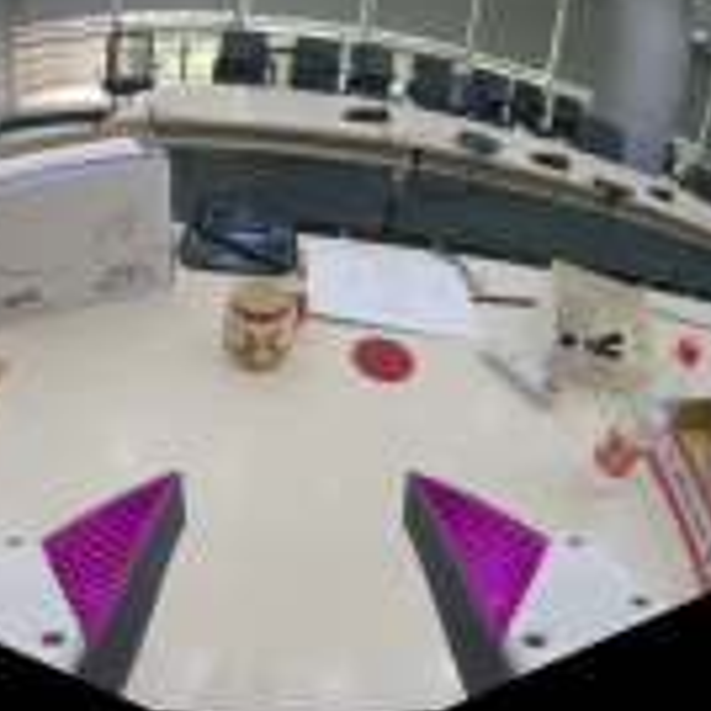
please estimate depth for the spot at (135, 262)
60.6 cm
Could you estimate how much farther the spot at (374, 45) is from the camera than the spot at (193, 156)?
211.0 cm
Compute the norm of the vector from the spot at (374, 45) to the spot at (453, 55).
113.7 cm
Measured from the camera, is the spot at (453, 55) farther than the spot at (151, 405)? True or false?
true
